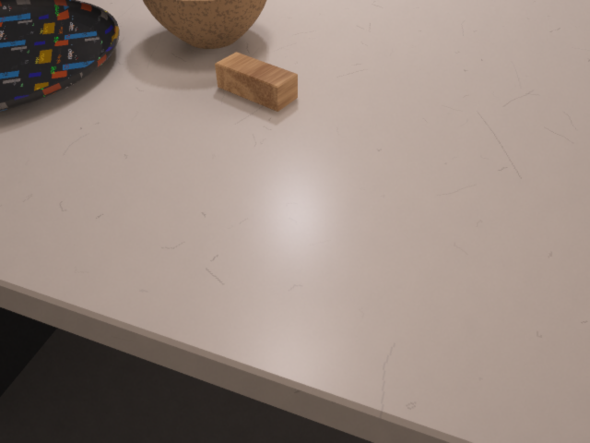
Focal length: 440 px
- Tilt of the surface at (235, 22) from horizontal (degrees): 62°
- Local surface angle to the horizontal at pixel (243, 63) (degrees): 0°
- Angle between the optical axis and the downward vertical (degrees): 44°
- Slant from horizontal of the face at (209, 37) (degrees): 50°
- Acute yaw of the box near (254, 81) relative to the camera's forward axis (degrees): 54°
